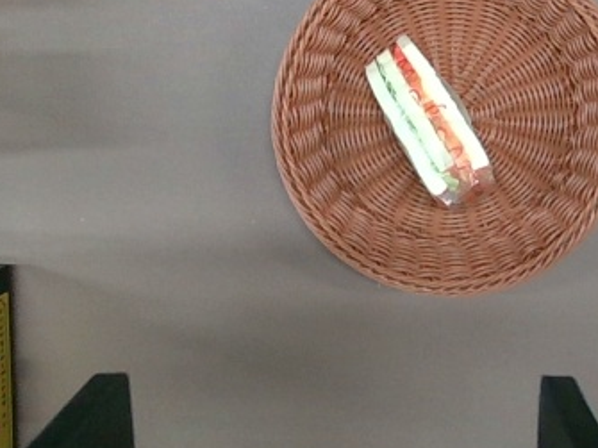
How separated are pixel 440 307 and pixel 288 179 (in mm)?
190

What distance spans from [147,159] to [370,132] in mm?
205

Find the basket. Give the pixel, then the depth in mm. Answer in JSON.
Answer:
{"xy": [550, 109], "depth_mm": 571}

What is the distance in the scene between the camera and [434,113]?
0.511 metres

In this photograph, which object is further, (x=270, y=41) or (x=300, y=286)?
(x=300, y=286)

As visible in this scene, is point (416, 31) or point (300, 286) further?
point (300, 286)

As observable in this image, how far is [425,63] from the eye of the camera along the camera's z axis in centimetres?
53.7

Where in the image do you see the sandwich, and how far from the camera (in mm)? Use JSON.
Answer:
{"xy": [427, 124], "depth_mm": 509}

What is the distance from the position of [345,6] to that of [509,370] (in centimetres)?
36.4

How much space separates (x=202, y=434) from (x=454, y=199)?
358 mm

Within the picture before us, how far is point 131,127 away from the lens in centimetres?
64.4

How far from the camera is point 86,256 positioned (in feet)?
2.214

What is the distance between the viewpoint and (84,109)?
2.121 ft

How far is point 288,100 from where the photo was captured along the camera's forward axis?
1.854 ft

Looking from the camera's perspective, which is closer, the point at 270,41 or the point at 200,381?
the point at 270,41

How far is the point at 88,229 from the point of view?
26.35 inches

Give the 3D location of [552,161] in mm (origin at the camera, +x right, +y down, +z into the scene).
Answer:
(221, -54, 580)

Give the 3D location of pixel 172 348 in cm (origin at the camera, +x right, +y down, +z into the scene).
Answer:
(-11.6, 11.5, 68.2)

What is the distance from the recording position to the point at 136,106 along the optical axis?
25.15 inches
